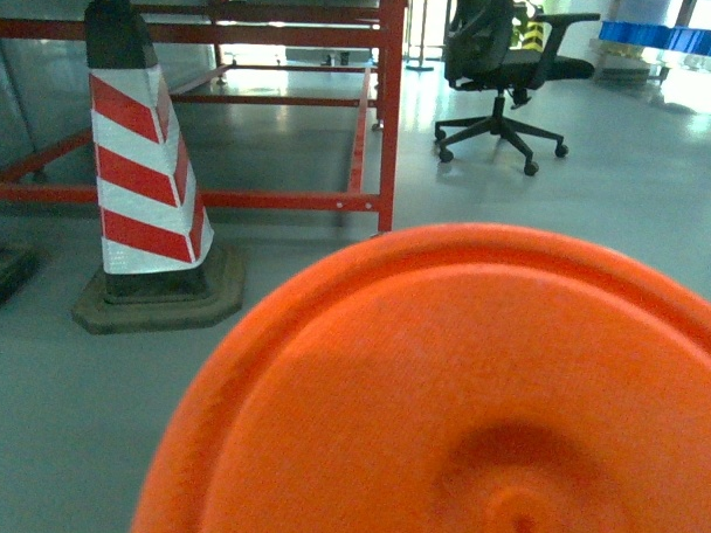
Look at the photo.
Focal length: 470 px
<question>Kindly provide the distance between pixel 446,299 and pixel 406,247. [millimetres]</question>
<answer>15 mm.</answer>
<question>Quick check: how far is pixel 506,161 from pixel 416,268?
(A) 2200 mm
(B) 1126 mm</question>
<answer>(A)</answer>
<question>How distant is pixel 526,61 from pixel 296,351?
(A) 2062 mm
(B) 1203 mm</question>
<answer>(A)</answer>
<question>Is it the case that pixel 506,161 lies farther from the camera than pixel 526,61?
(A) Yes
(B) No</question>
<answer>(A)</answer>
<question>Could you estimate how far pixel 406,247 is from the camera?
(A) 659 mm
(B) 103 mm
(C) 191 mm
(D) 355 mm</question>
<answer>(B)</answer>
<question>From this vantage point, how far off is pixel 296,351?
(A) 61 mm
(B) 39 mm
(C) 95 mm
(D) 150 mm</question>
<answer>(C)</answer>
